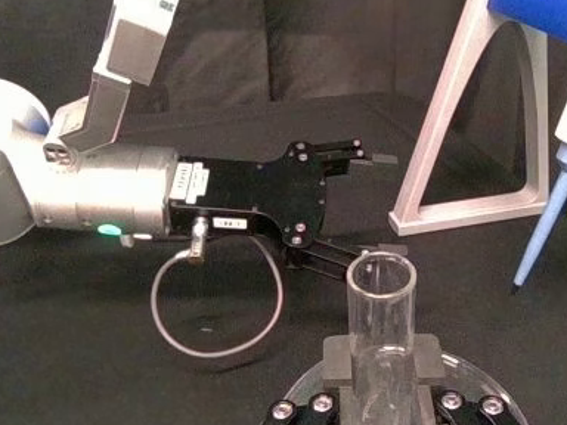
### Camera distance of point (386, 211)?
roughly 56.4 centimetres

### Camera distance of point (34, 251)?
roughly 51.6 centimetres

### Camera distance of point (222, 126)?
roughly 75.2 centimetres

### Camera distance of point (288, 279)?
roughly 47.6 centimetres

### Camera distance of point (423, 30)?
roughly 80.3 centimetres

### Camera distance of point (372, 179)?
roughly 61.6 centimetres

